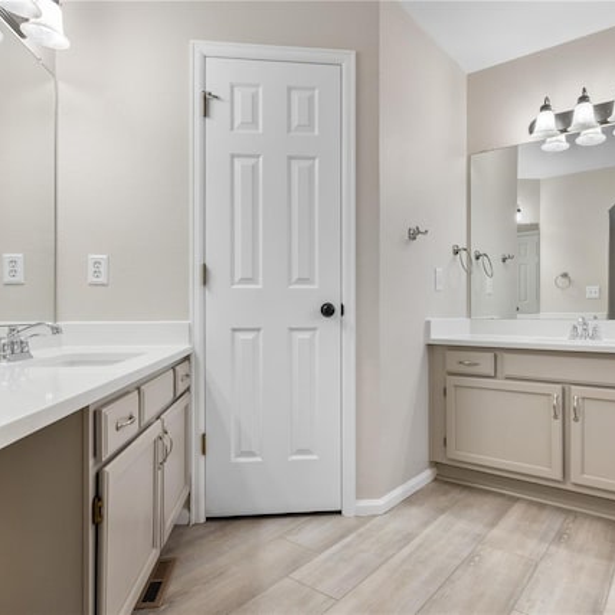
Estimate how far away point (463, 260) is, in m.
2.707
